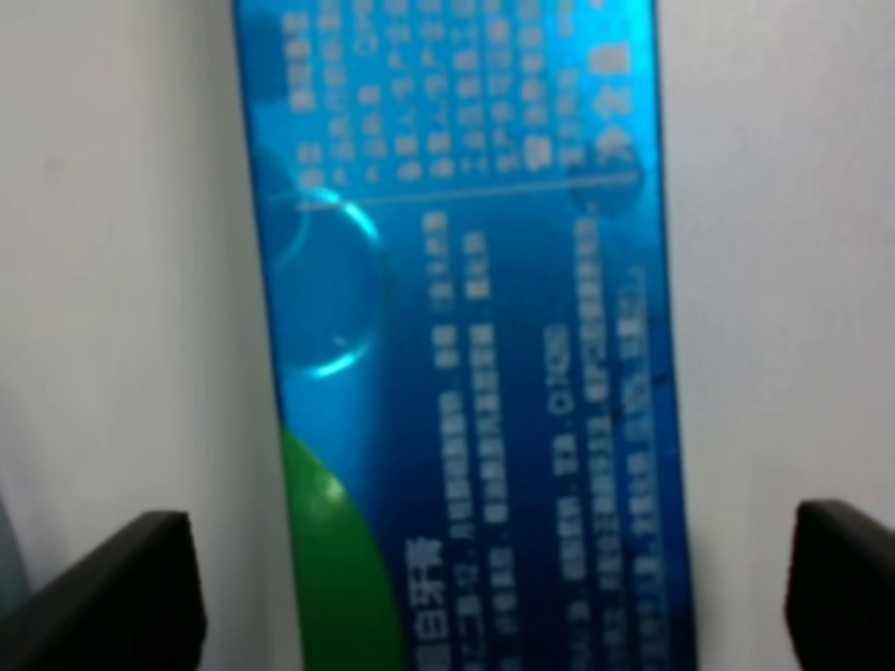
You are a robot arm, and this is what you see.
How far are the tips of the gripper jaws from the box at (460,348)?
4.8 cm.
